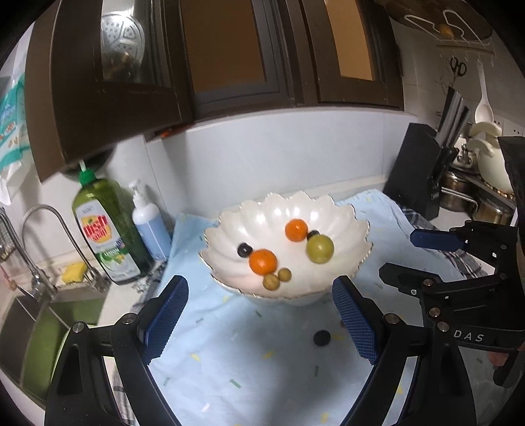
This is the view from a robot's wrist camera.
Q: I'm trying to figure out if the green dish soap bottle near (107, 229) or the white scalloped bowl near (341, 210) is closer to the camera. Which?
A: the green dish soap bottle
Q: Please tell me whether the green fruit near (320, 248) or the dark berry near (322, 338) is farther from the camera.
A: the green fruit
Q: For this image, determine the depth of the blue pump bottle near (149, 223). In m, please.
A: about 0.353 m
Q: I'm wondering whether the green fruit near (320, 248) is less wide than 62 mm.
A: yes
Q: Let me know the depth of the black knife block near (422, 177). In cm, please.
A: about 34.9 cm
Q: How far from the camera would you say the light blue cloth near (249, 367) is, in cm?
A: about 20.4 cm
